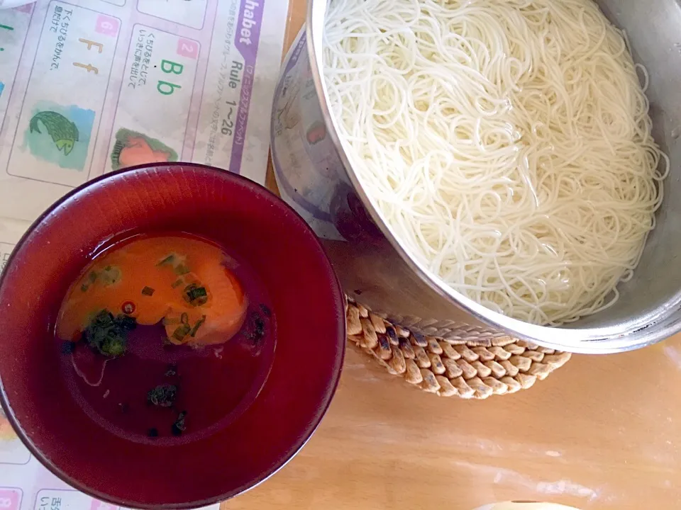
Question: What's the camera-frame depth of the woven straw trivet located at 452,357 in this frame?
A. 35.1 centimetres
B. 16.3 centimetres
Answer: A.

